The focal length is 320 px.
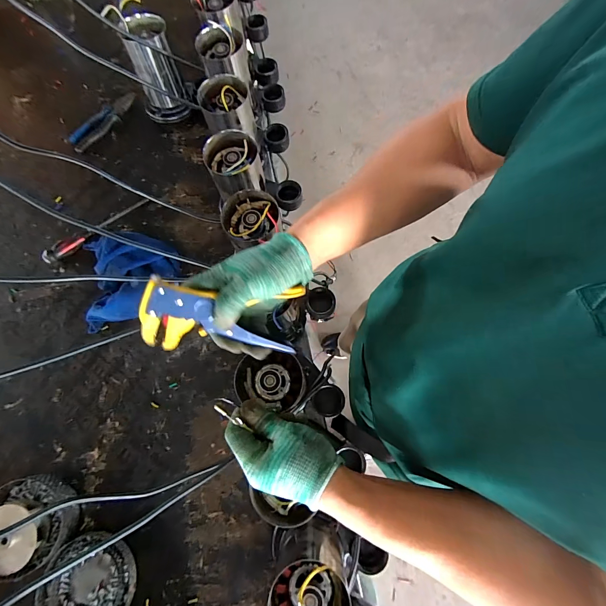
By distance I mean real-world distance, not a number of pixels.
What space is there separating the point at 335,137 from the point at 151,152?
119.4 centimetres

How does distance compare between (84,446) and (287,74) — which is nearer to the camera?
(84,446)

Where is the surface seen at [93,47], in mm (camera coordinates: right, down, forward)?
(-576, -704, 879)

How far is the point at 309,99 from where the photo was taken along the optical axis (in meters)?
1.683

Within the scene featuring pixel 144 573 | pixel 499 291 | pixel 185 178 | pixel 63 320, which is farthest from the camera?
pixel 185 178

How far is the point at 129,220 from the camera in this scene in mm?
680

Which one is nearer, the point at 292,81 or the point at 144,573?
the point at 144,573

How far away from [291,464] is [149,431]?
36.9cm

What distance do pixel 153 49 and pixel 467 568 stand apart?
883 millimetres

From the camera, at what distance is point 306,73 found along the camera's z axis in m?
1.725

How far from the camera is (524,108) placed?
25.7 cm

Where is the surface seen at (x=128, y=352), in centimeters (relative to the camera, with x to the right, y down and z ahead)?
(-33.2, 9.4, 60.7)

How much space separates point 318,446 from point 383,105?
75.28 inches

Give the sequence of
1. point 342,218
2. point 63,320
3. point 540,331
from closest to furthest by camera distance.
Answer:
point 540,331
point 342,218
point 63,320

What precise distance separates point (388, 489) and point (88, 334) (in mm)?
594

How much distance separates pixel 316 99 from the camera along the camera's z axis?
168.7 centimetres

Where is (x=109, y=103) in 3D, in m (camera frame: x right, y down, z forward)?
(-0.465, -0.481, 0.769)

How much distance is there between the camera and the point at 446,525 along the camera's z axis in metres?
0.292

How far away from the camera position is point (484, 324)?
22.0 centimetres

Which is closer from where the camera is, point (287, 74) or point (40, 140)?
point (40, 140)

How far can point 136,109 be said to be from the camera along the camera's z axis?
0.768 m

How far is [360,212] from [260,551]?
54.8 centimetres

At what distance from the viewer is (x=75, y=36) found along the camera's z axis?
33.58 inches
